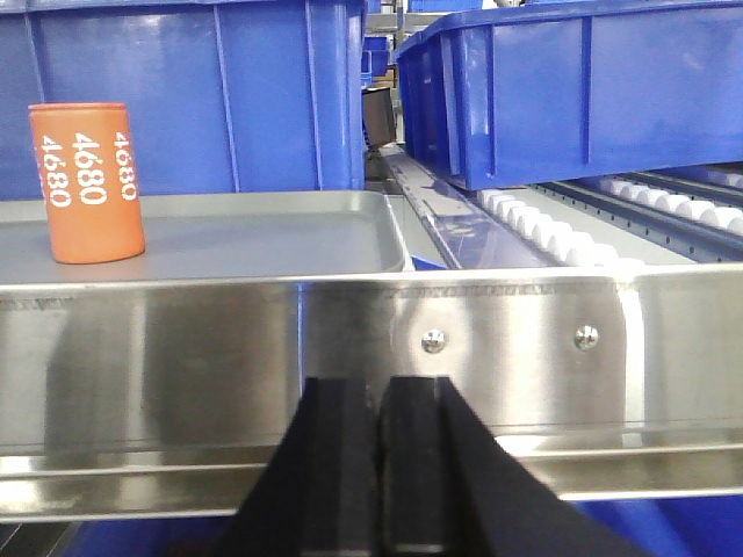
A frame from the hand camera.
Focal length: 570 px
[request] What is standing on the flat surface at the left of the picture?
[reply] It is an orange, roughly cylindrical object with white numbers printed on it.
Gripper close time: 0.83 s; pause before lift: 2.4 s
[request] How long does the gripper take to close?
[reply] 0.83 s
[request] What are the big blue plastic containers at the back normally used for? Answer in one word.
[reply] Storage
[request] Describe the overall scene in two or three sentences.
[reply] A shiny metal frame runs across the view, with a flat grey surface on the left and rows of small white rollers on the right. An orange object printed with white numbers stands on the grey surface, and large blue plastic bins fill the background. Dark gripper fingers reach in from the bottom of the picture.
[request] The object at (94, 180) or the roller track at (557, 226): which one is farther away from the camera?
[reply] the roller track
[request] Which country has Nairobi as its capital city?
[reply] Nairobi is the capital of Kenya.
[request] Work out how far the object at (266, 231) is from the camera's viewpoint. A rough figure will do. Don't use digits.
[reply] fifteen inches
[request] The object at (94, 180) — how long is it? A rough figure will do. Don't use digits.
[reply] three inches
